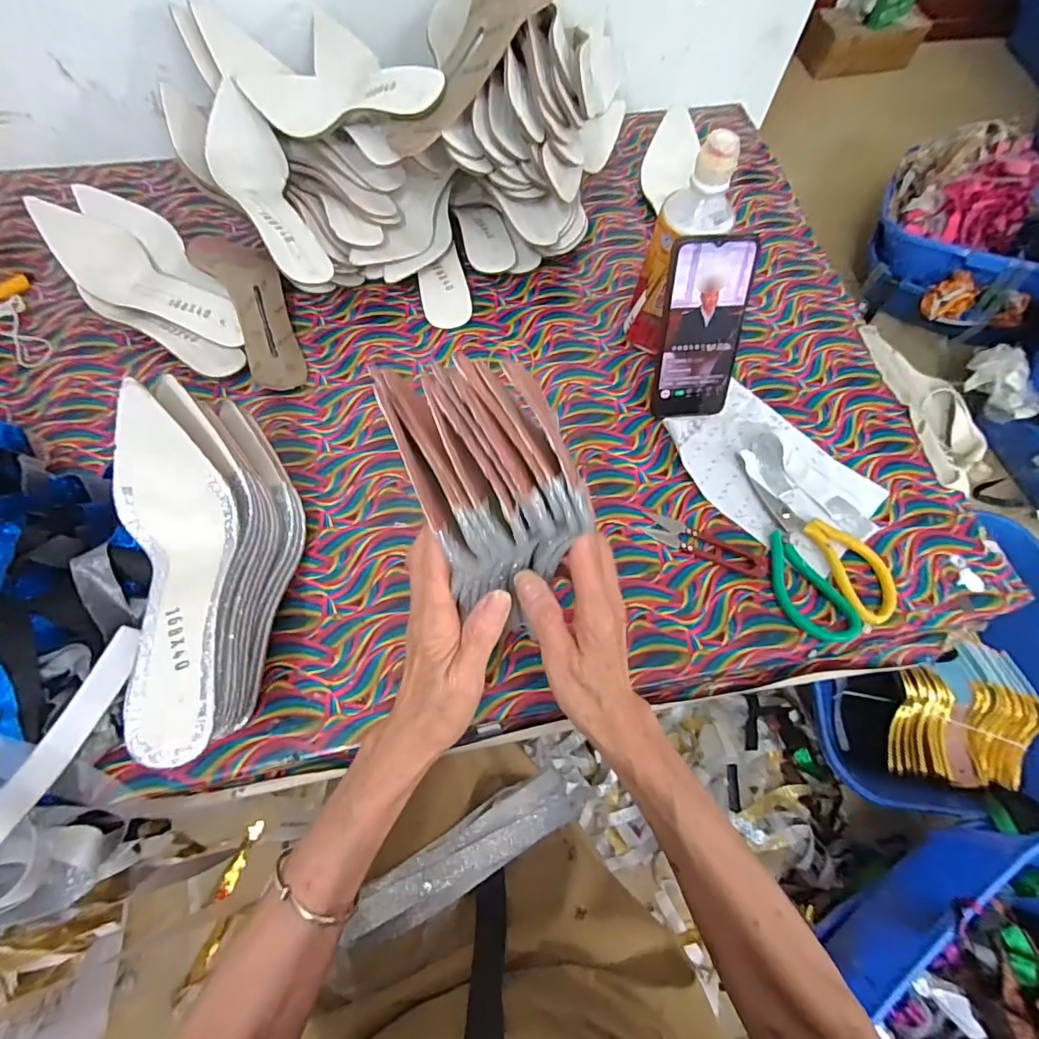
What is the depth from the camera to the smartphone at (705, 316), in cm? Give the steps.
Edge pixels: (718, 236), (686, 415)
Actual span across the line of sight ≈ 16.9 cm
Apparent span = √((718 − 686)² + (415 − 236)²) = 182 px
Focal length ≈ 520 px
Distance from the camera = focal length × actual span / apparent span = 520 × 16.9 / 182 = 48.3 cm
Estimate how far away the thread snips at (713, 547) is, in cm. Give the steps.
Edge pixels: (648, 524), (768, 571)
Actual span across the line of sight ≈ 11.7 cm
Apparent span = √((768 − 648)² + (571 − 524)²) = 129 px
Distance from the camera = focal length × actual span / apparent span = 520 × 11.7 / 129 = 47.2 cm
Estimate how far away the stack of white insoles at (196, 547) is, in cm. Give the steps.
Edge pixels: (169, 374), (186, 764)
Actual span across the line of sight ≈ 28.9 cm
Apparent span = √((186 − 169)² + (764 − 374)²) = 390 px
Distance from the camera = focal length × actual span / apparent span = 520 × 28.9 / 390 = 38.5 cm
